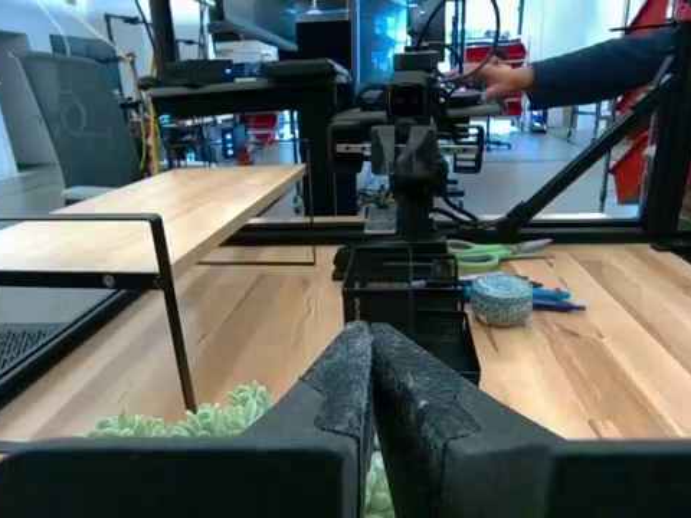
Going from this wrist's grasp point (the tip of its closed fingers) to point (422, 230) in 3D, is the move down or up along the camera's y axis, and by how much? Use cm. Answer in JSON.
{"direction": "up", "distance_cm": 6.4}

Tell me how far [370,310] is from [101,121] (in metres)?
1.614

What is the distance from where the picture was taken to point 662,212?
2.411 ft

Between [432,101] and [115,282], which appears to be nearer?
[115,282]

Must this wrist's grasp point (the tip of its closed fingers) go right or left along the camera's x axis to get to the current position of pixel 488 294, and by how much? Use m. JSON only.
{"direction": "right", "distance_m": 0.143}

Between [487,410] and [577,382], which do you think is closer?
[487,410]

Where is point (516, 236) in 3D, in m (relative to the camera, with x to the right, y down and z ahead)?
(0.277, -0.036, 0.768)

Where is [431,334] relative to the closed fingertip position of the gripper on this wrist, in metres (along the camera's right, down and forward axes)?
(0.081, 0.057, 0.372)

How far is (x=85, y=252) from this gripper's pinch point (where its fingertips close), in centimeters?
27.1

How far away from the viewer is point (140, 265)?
0.917ft

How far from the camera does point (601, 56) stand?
2.386ft

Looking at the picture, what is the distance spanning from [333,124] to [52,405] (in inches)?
16.76

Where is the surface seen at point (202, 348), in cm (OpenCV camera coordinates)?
(-14.7, 9.2, 47.2)

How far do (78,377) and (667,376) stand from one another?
52.9 centimetres

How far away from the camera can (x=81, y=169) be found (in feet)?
4.883

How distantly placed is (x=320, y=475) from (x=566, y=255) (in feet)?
2.409

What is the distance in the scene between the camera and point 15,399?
39.8 cm

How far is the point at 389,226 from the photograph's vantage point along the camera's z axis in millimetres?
788

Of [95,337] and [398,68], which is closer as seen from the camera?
[95,337]

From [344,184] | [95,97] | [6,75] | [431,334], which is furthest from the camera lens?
[6,75]

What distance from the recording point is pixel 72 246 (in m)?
0.325

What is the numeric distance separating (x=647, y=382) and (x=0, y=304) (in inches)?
111.36

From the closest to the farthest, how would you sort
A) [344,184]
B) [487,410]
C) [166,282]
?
[487,410] < [166,282] < [344,184]

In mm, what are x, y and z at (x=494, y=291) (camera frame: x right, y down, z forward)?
(156, 34, 495)

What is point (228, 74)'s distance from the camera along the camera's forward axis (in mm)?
1123

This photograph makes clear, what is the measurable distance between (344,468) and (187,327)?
1.701ft

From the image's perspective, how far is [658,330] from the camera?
0.480m
